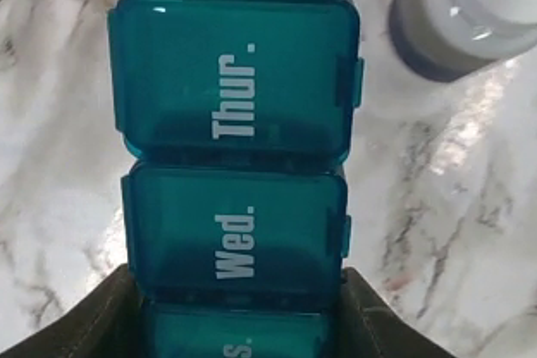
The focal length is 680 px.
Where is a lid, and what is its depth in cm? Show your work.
Position in the image: (217, 236)
Edge pixels: (127, 230), (347, 244)
Apparent size = √((347 - 127)² + (244 - 230)²) = 220 px
Actual size ≈ 4.0 cm
Distance = focal length · actual size / apparent size = 680 · 4.0 / 220 = 12.4 cm
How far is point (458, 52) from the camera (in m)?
0.237
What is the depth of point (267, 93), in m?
0.110
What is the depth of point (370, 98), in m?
0.293
